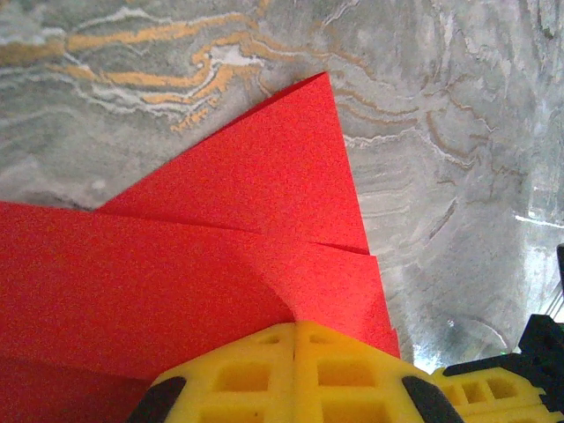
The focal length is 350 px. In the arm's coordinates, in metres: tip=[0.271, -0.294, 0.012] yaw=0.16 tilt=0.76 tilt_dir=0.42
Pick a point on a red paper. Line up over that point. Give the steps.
Red paper: at (269, 175)
Spot straight below the gripper: (288, 340)
Gap right in the image: about -0.009 m
Gap up in the image: about 0.046 m
Image right, in the arm's axes = (cos(yaw), sin(yaw)) = (cos(0.16), sin(0.16)) = (0.987, 0.159)
Image up, in the arm's axes = (-sin(yaw), cos(yaw)) = (-0.159, 0.987)
Move = gap right * image right + gap up * image up = -0.009 * (0.987, 0.159) + 0.046 * (-0.159, 0.987) = (-0.016, 0.044) m
New position = tip + move = (0.271, -0.294) + (-0.016, 0.044) = (0.255, -0.250) m
Distance to move = sqrt((-0.016)^2 + 0.044^2) = 0.047 m
Lined up before the move (within 0.02 m)? 0.047 >= 0.02, so no
